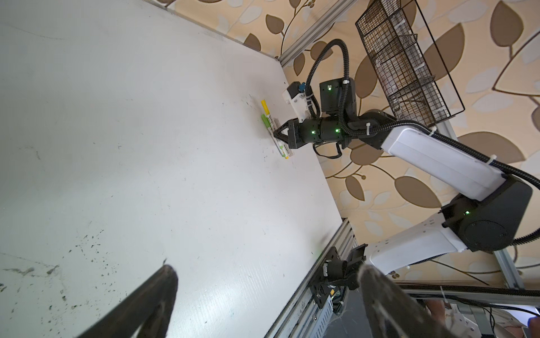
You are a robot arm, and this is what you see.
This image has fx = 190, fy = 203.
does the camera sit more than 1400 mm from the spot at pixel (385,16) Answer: No
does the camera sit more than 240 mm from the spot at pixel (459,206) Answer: Yes
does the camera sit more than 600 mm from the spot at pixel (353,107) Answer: No
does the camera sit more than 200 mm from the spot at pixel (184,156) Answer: Yes
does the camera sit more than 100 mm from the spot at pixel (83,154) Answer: Yes
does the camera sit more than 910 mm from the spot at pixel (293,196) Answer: No
